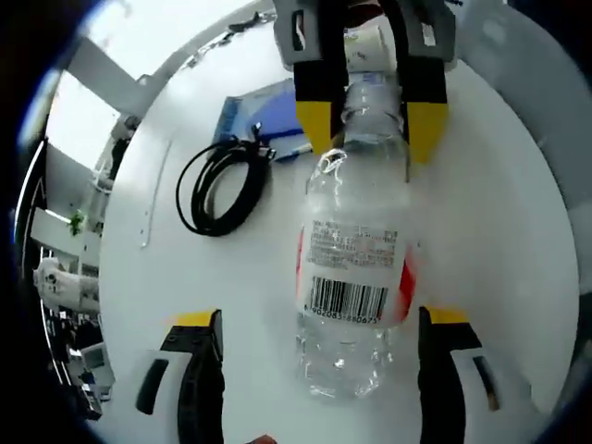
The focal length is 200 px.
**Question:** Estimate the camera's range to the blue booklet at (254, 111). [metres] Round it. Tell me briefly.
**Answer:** 0.21m, roughly.

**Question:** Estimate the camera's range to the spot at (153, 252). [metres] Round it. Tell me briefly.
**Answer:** 0.23m, roughly.

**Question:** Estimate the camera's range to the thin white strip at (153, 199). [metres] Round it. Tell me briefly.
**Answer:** 0.27m, roughly.

